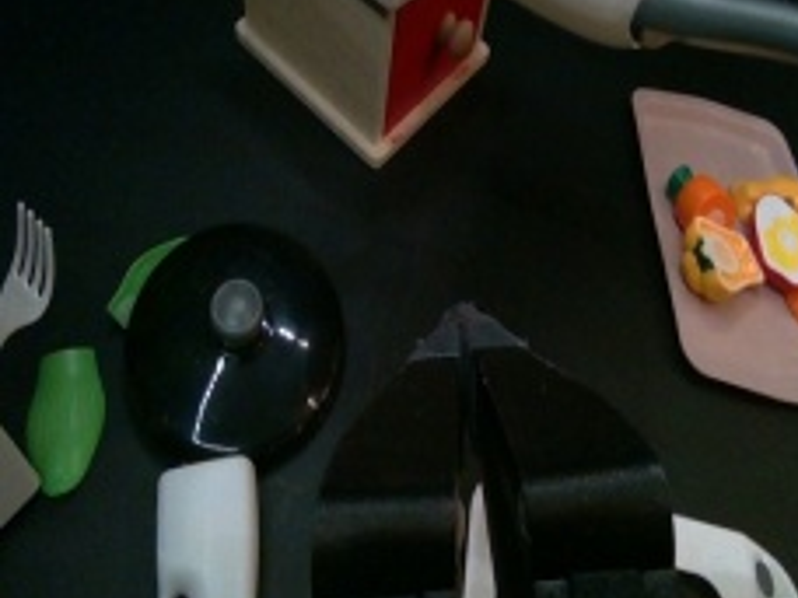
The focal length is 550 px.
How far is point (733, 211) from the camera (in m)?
0.414
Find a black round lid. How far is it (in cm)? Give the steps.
Position in the image: (236, 340)
Edge pixels: (127, 340), (341, 340)
Size in pixels = 341 − 127 = 214 px
Real size ≈ 11.1 cm
Depth = focal length × real size / size in pixels = 550 × 11.1 / 214 = 28.5 cm
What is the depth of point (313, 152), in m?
0.394
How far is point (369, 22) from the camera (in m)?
0.341
